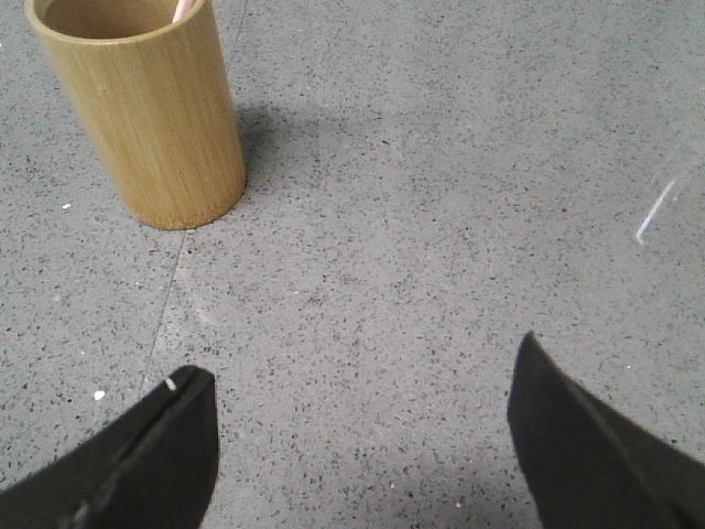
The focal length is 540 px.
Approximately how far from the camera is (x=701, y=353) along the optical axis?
292 mm

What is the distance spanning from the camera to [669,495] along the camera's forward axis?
2.57 inches

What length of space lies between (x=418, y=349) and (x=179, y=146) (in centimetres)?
16.6

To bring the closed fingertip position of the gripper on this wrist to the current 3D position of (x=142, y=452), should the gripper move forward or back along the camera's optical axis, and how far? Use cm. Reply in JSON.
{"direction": "back", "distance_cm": 3.5}

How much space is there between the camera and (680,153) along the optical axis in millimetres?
377

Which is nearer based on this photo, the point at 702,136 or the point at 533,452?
the point at 533,452

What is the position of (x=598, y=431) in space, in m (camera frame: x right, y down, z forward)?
(0.037, 0.027, 0.082)

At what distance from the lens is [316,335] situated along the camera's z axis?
0.30 meters

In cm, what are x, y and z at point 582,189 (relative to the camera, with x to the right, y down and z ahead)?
(15.3, -4.1, 35.9)

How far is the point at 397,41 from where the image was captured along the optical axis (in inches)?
17.81

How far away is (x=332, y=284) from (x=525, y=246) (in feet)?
0.40

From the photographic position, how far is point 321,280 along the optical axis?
31.8 centimetres

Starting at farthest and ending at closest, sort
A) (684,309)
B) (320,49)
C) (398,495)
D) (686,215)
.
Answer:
(320,49), (686,215), (684,309), (398,495)

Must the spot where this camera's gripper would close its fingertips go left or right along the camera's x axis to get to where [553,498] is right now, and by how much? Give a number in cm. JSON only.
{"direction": "right", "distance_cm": 3.2}

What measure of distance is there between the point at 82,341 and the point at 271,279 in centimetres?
10.6

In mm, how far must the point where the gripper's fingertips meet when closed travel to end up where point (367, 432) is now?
161

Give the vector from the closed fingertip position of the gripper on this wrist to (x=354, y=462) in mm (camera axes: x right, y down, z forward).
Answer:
(-1, 68, 143)

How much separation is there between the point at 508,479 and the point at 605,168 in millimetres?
222

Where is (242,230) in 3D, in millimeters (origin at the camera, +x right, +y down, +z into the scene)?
(-66, -13, 338)

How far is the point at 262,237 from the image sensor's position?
335 mm

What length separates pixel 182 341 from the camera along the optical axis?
29.6 cm

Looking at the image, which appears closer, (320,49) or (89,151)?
(89,151)

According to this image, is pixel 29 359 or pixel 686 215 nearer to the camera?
pixel 29 359

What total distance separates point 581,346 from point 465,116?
188 mm

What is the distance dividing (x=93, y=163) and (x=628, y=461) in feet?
1.23

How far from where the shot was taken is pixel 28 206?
34.9 cm

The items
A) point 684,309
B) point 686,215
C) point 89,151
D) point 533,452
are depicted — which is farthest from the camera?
point 89,151
